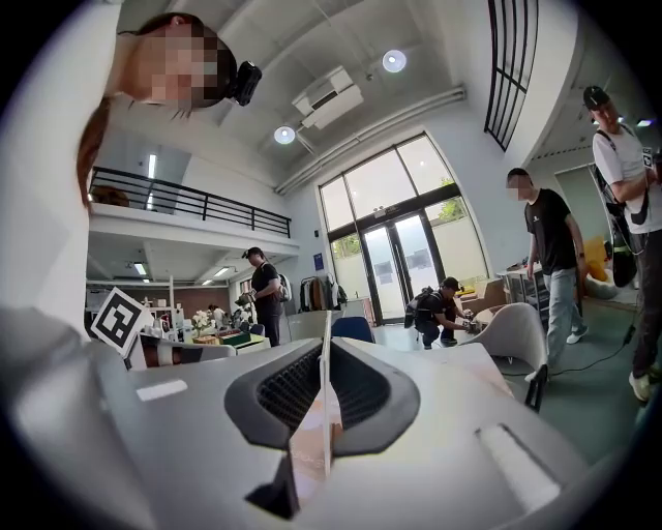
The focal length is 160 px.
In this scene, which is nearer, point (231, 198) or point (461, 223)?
point (461, 223)

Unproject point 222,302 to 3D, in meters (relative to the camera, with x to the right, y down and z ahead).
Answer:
(-5.292, 2.011, 6.761)

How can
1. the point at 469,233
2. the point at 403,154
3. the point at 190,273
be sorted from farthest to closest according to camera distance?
1. the point at 190,273
2. the point at 403,154
3. the point at 469,233

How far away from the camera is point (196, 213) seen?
2.778 m

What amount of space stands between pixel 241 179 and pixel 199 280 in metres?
4.564

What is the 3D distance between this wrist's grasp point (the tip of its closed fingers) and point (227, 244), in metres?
3.813

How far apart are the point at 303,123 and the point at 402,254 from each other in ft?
13.447

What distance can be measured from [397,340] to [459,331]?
1.091 m

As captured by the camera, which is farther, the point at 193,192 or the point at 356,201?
the point at 356,201

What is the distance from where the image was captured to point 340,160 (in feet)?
13.498

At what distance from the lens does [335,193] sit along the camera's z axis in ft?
15.169

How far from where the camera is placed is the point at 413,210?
327.6 centimetres

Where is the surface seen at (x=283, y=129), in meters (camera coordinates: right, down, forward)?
(-1.150, -3.320, 3.158)

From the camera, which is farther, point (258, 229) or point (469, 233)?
point (258, 229)

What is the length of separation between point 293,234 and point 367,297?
120.74 inches

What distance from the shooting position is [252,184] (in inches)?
171.95

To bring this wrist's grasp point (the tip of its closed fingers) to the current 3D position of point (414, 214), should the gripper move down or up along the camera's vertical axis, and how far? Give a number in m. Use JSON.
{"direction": "up", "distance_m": 1.157}

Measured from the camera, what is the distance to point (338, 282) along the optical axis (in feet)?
14.360

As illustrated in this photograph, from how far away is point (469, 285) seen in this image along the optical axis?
2.584 m

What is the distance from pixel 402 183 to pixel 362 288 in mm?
2857

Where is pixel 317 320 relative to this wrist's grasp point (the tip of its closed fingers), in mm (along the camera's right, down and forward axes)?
(-270, 1208, 3161)

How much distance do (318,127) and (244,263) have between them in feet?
15.664

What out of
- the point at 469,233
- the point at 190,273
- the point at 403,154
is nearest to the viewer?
the point at 469,233

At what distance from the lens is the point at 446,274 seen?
287.6cm

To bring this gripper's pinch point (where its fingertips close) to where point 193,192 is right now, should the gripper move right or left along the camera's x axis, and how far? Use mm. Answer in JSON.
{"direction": "left", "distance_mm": 3130}

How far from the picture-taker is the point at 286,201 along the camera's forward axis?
5.360 metres

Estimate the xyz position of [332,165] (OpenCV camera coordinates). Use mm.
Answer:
(82, -2923, 4276)
